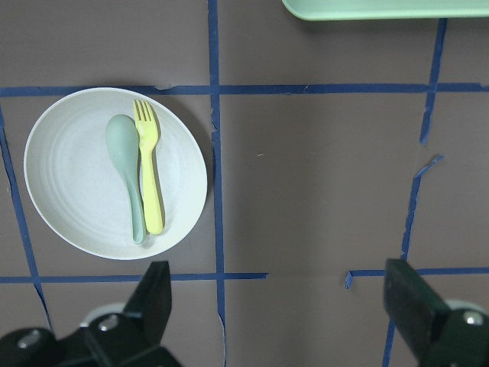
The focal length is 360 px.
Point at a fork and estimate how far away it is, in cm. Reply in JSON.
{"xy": [150, 173], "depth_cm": 40.9}
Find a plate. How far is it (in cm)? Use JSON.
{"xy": [72, 179], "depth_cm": 42.0}
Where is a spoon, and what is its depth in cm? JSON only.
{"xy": [127, 173], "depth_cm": 40.9}
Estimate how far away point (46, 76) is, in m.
0.381
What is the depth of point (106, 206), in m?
0.432
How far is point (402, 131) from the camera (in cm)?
41.1
